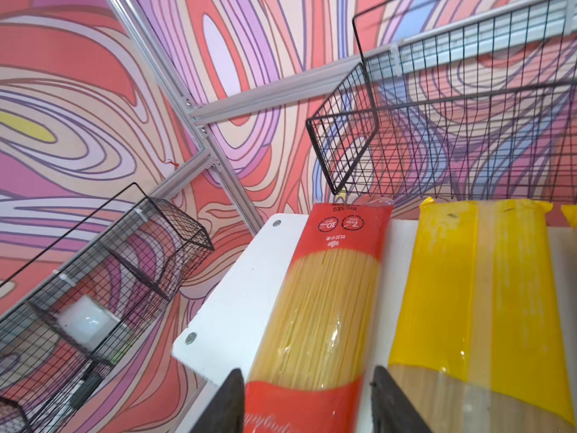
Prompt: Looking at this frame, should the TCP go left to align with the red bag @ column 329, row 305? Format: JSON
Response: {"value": false}

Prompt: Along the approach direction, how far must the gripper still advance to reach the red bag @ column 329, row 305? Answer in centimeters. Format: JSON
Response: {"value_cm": 8.7}

